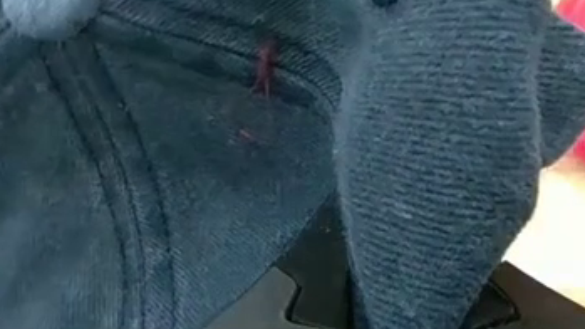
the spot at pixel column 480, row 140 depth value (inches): 2.5
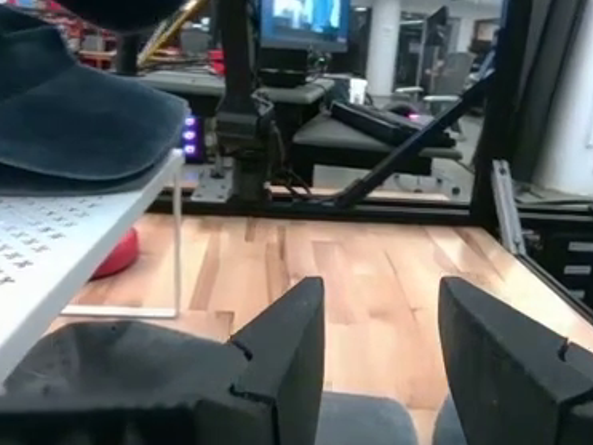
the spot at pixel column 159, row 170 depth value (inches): 12.0
